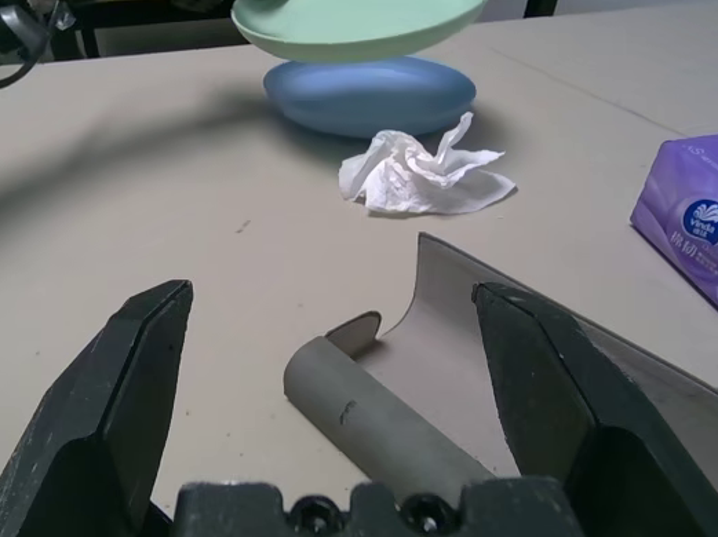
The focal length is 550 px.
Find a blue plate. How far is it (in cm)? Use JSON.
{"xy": [370, 94], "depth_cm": 52.8}
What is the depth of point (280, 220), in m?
0.350
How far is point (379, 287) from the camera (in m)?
0.297
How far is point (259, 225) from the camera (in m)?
0.346
